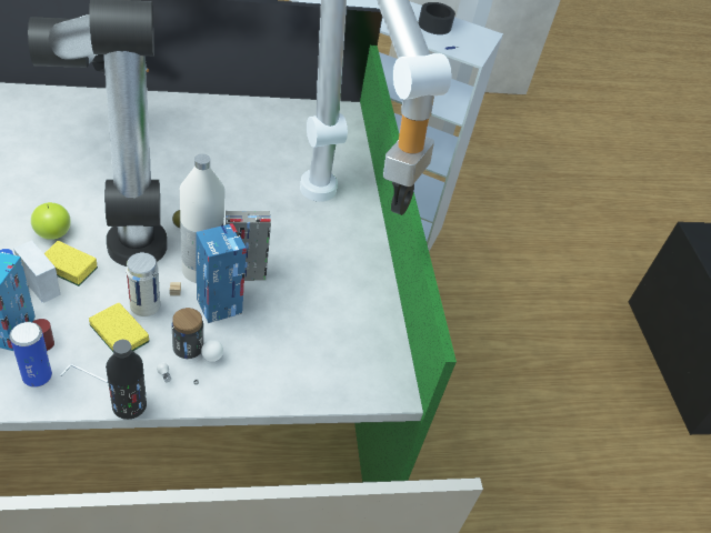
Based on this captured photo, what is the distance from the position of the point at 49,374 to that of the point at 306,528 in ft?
1.85

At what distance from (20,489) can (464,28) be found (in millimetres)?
1759

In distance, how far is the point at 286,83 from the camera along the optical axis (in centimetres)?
212.8

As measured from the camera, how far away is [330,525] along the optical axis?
1.26 meters

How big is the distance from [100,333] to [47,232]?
0.944 feet

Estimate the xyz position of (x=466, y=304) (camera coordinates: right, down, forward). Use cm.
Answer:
(37.6, 13.1, 259.9)

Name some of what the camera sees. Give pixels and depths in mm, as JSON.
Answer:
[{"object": "box", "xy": [38, 271], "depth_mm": 1500}, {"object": "sponge", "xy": [118, 327], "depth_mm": 1511}, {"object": "jar", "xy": [187, 333], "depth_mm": 1451}, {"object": "can", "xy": [31, 354], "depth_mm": 1348}]

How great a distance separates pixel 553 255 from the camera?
283.2 centimetres

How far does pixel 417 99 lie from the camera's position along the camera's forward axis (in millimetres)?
1301

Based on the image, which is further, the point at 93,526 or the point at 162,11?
the point at 162,11

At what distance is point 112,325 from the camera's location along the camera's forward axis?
1.51 m

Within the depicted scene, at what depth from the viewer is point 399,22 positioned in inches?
51.45

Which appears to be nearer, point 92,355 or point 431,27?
point 92,355

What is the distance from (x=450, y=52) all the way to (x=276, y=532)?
56.11 inches

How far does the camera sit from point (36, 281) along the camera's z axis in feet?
4.96

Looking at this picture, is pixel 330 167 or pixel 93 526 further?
pixel 330 167

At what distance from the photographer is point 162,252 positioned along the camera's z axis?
1672 mm

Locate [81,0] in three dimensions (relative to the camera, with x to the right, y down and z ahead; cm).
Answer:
(-67.6, -65.7, 188.4)
